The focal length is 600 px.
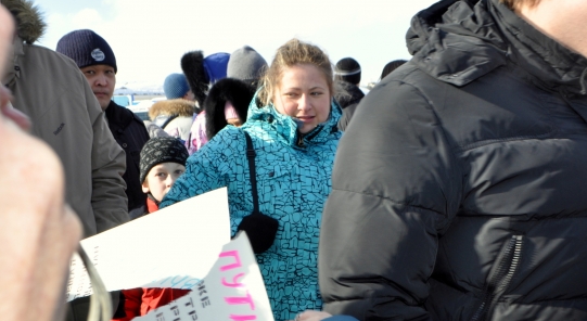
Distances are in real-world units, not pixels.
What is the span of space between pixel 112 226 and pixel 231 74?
2754 millimetres

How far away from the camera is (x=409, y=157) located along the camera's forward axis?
139 centimetres

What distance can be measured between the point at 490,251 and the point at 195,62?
15.9 ft

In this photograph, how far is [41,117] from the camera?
208 centimetres

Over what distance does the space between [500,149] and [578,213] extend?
0.81ft

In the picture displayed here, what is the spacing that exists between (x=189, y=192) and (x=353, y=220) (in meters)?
1.31

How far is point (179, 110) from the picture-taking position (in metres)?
5.52

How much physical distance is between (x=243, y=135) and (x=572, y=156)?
1.56 metres

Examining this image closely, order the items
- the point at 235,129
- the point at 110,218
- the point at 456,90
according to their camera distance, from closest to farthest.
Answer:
the point at 456,90 → the point at 110,218 → the point at 235,129

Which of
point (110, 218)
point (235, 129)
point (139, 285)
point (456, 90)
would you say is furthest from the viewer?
point (235, 129)

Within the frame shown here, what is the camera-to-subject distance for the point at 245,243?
1.36m

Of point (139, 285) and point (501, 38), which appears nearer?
point (139, 285)

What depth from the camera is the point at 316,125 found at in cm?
286

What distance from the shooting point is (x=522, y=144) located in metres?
1.42

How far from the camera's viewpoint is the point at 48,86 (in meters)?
2.14

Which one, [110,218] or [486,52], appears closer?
[486,52]

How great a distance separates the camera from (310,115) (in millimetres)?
2912

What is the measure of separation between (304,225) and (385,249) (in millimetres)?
1198

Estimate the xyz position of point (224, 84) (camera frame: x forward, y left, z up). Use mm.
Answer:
(3812, 436, 480)

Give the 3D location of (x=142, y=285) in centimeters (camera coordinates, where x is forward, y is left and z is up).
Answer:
(122, 31, -26)

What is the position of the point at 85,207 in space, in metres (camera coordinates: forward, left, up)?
(2.14, 0.74, -0.17)

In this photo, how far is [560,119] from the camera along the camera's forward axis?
1.47 meters

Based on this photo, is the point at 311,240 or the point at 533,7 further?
the point at 311,240
